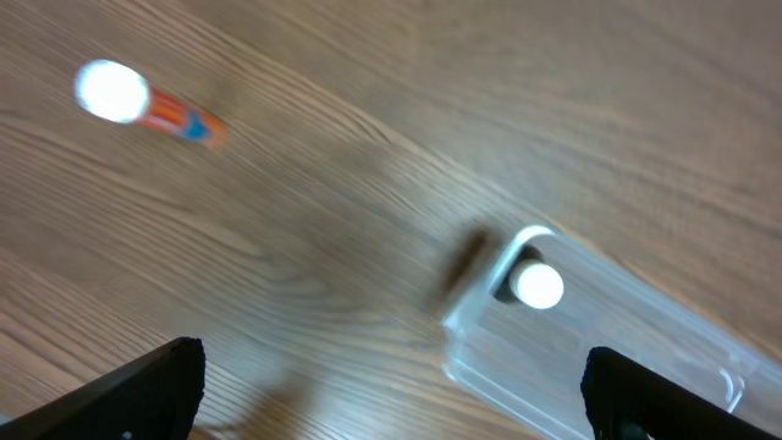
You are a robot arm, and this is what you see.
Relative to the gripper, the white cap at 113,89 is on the left.
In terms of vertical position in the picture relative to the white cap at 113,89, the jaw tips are further down.
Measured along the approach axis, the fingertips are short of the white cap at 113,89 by 17.0 centimetres.
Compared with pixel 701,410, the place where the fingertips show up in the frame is higher.
